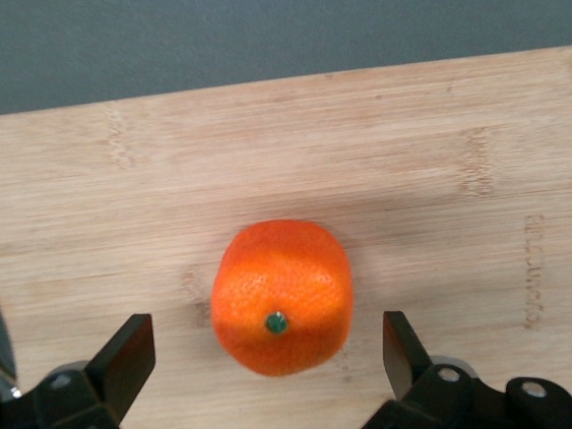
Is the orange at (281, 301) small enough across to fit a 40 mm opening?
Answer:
No.
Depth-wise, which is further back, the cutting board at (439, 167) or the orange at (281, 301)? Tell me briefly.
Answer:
The more distant is the cutting board.
